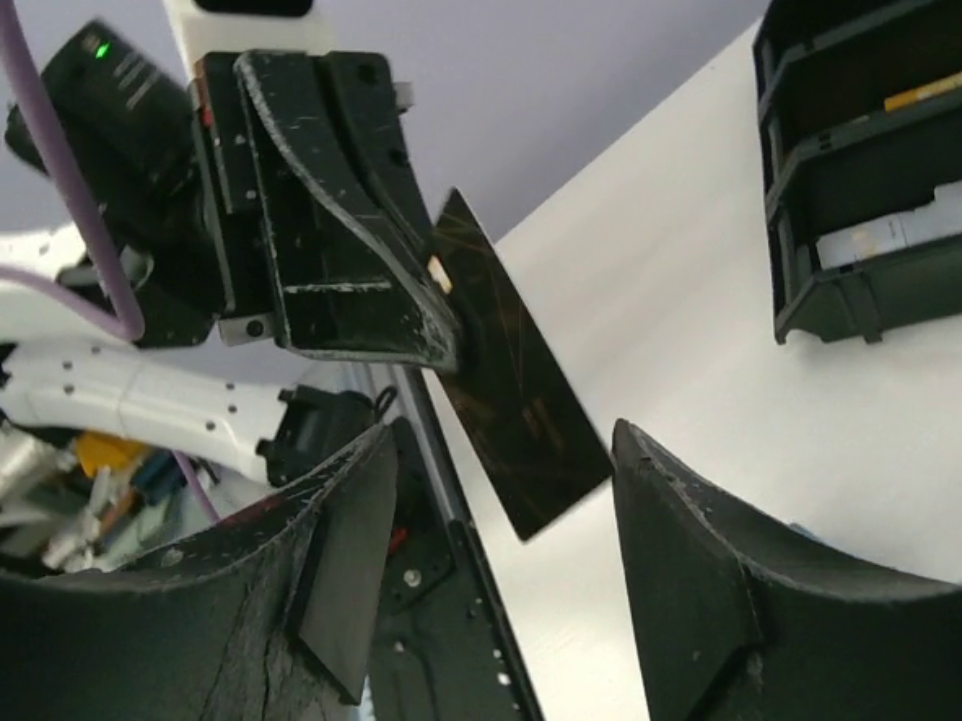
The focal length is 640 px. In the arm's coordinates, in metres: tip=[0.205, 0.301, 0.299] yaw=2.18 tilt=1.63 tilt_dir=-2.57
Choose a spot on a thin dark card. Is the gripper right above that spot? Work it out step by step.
Thin dark card: pixel (537, 443)
Where the gripper would land: (550, 477)
Error right in the picture ~ -0.001 m
Error up in the picture ~ 0.008 m
Picture right, in the arm's axes = (cos(yaw), sin(yaw)) = (cos(2.18), sin(2.18)) = (-0.572, 0.820)
Picture up, in the arm's axes = (-sin(yaw), cos(yaw)) = (-0.820, -0.572)
Move = error right * picture right + error up * picture up = -0.001 * (-0.572, 0.820) + 0.008 * (-0.820, -0.572) = (-0.006, -0.005) m
Goal = tip + move = (0.205, 0.301) + (-0.006, -0.005) = (0.199, 0.296) m
Length of the move = sqrt((-0.006)**2 + (-0.005)**2) = 0.008 m
Lined up (within 0.02 m)? 0.008 < 0.02, so yes
